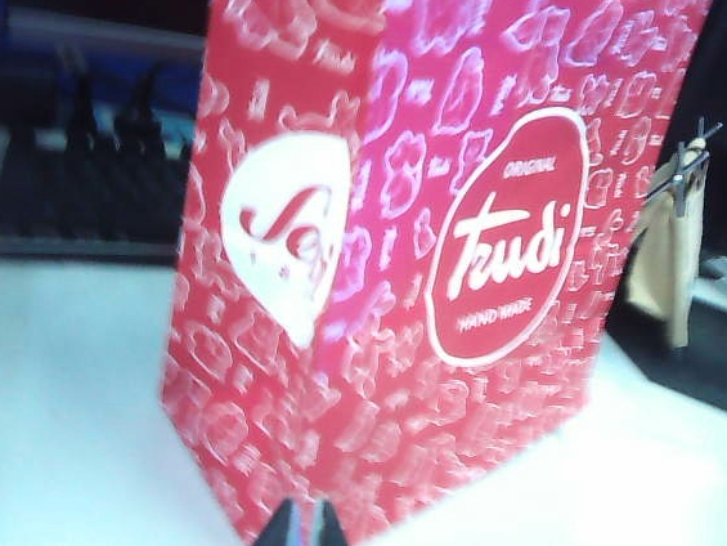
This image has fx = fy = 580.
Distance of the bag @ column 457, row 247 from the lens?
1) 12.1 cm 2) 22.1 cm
2)
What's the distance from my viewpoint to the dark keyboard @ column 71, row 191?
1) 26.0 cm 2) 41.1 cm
2)
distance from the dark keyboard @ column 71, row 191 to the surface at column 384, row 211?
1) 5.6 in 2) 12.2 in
2)
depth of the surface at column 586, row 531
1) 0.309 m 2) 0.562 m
1)
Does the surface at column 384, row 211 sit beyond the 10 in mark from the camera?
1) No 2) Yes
1)
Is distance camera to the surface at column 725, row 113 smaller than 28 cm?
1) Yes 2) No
2)
